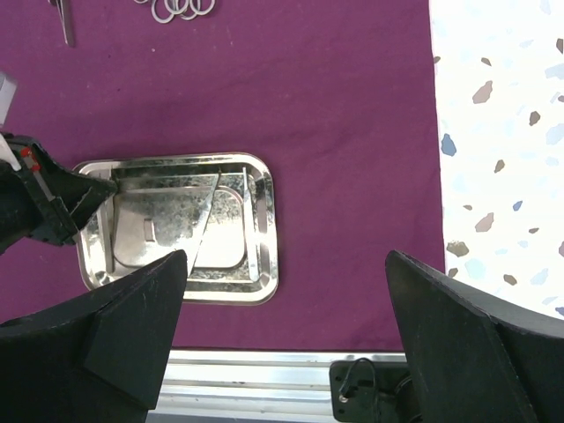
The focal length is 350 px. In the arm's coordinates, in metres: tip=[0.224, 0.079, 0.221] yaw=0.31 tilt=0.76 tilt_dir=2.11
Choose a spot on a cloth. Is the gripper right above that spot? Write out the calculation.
Cloth: pixel (315, 87)
Going straight down, the gripper lands at: (332, 206)
Error right in the image ~ -0.017 m
Error up in the image ~ 0.117 m
Image right, in the arm's axes = (cos(yaw), sin(yaw)) = (cos(0.31), sin(0.31)) = (0.952, 0.305)
Image up, in the arm's axes = (-sin(yaw), cos(yaw)) = (-0.305, 0.952)
Move = error right * image right + error up * image up = -0.017 * (0.952, 0.305) + 0.117 * (-0.305, 0.952) = (-0.052, 0.106) m
New position = tip + move = (0.224, 0.079) + (-0.052, 0.106) = (0.172, 0.185) m
Distance to move = sqrt((-0.052)**2 + 0.106**2) = 0.118 m
Lined up (within 0.02 m)? 0.118 >= 0.02, so no
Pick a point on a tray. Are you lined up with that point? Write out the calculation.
Tray: pixel (152, 219)
Going straight down, the gripper lands at: (332, 206)
Error right in the image ~ -0.204 m
Error up in the image ~ -0.019 m
Image right, in the arm's axes = (cos(yaw), sin(yaw)) = (cos(0.31), sin(0.31)) = (0.952, 0.305)
Image up, in the arm's axes = (-sin(yaw), cos(yaw)) = (-0.305, 0.952)
Move = error right * image right + error up * image up = -0.204 * (0.952, 0.305) + (-0.019) * (-0.305, 0.952) = (-0.188, -0.080) m
New position = tip + move = (0.224, 0.079) + (-0.188, -0.080) = (0.036, -0.001) m
Distance to move = sqrt((-0.188)**2 + (-0.080)**2) = 0.204 m
Lined up (within 0.02 m)? 0.204 >= 0.02, so no
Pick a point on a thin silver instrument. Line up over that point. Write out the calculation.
Thin silver instrument: pixel (65, 22)
Going straight down, the gripper lands at: (332, 206)
Error right in the image ~ -0.290 m
Error up in the image ~ 0.197 m
Image right, in the arm's axes = (cos(yaw), sin(yaw)) = (cos(0.31), sin(0.31)) = (0.952, 0.305)
Image up, in the arm's axes = (-sin(yaw), cos(yaw)) = (-0.305, 0.952)
Move = error right * image right + error up * image up = -0.290 * (0.952, 0.305) + 0.197 * (-0.305, 0.952) = (-0.336, 0.099) m
New position = tip + move = (0.224, 0.079) + (-0.336, 0.099) = (-0.112, 0.178) m
Distance to move = sqrt((-0.336)**2 + 0.099**2) = 0.350 m
Lined up to begin with (within 0.02 m)? 0.350 >= 0.02, so no
